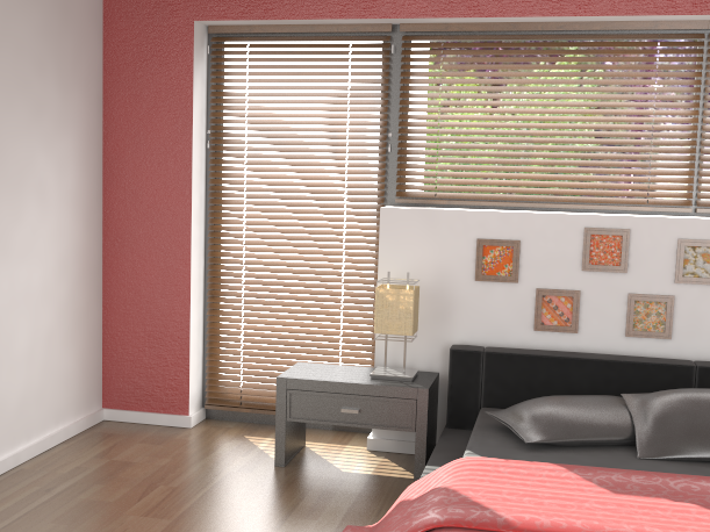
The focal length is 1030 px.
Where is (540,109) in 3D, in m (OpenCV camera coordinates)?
(0.90, -0.76, 5.09)

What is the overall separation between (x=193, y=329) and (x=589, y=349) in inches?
79.4

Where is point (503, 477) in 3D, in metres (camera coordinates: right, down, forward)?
(0.51, 0.73, 3.56)

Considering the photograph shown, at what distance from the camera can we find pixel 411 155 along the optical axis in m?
5.29

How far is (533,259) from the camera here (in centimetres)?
487

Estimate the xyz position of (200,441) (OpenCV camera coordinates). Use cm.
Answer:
(-78, 88, 511)

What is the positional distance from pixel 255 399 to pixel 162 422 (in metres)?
0.51

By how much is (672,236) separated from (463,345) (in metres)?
1.06

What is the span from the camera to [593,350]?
4857 millimetres

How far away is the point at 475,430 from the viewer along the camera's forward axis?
14.2 ft

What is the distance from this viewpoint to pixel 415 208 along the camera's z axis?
498 cm

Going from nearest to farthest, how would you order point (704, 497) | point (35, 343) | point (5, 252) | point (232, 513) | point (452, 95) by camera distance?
point (704, 497), point (232, 513), point (5, 252), point (35, 343), point (452, 95)

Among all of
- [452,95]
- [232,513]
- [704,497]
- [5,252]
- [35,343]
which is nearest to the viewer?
[704,497]

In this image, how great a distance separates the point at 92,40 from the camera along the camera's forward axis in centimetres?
519

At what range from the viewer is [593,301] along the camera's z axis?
15.9ft

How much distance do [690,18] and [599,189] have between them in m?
0.88

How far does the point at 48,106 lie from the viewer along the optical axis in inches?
188

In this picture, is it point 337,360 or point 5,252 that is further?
point 337,360

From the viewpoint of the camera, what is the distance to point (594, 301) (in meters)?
4.84

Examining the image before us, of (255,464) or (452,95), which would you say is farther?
(452,95)

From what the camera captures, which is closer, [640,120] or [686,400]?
[686,400]

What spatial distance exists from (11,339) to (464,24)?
8.58 feet

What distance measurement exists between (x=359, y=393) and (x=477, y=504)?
150cm
